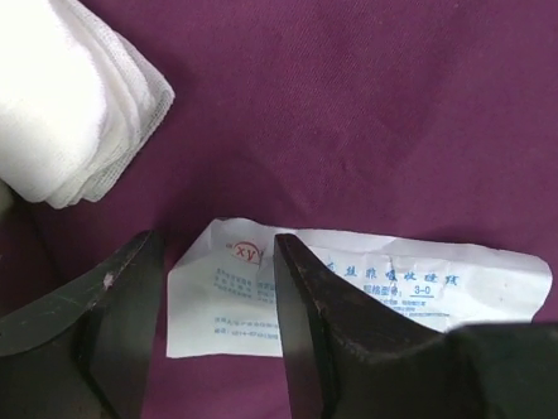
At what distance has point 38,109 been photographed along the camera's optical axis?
0.12 m

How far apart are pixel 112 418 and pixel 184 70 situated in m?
0.09

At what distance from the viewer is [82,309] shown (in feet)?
0.28

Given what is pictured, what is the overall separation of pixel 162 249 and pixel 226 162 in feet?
0.10

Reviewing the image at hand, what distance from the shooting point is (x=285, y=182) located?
0.479 ft

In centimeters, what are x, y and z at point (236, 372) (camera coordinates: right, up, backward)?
(-1.5, -5.7, -17.5)

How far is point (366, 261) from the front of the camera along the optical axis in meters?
0.15

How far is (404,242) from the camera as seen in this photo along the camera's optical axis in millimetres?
154

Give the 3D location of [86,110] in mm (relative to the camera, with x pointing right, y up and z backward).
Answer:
(-49, 25, -120)

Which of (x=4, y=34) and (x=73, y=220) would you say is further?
(x=73, y=220)

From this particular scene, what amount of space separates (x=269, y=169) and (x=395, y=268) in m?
0.05

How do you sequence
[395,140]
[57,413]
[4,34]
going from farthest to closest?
[395,140] > [4,34] > [57,413]

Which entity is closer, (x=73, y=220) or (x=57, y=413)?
(x=57, y=413)

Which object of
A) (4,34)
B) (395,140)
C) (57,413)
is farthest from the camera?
(395,140)

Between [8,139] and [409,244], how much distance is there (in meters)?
0.12

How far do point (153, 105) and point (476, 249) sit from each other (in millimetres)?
104

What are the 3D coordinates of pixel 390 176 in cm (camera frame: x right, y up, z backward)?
(3.2, 1.0, -14.7)

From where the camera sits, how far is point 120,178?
14.2 cm

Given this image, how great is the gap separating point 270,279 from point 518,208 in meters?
0.08

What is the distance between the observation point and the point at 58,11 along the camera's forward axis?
113 millimetres

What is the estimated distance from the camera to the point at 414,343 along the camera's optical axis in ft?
0.23

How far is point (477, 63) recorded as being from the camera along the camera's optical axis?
0.14 m

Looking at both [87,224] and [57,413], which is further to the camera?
[87,224]
